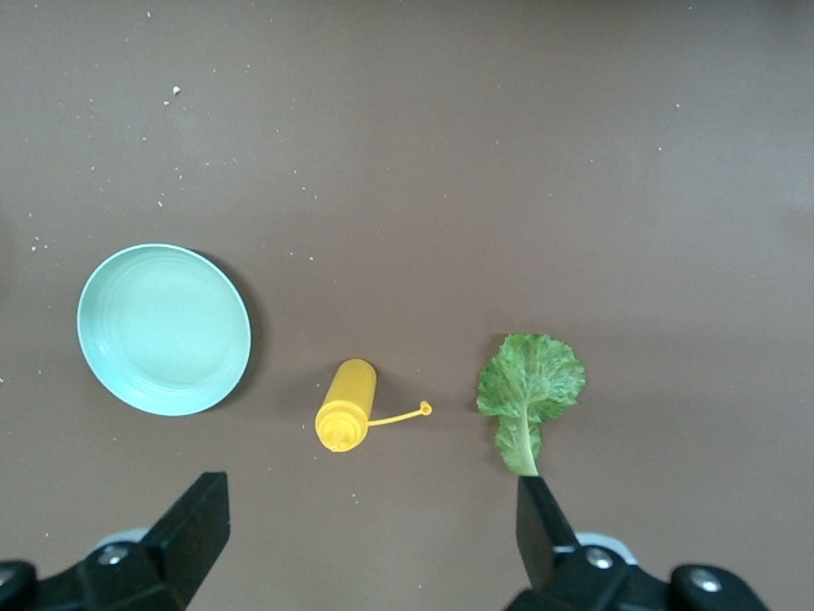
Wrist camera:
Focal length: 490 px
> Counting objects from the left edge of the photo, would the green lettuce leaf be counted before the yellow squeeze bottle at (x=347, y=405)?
no
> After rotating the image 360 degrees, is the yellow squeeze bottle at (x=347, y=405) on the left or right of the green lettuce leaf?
left
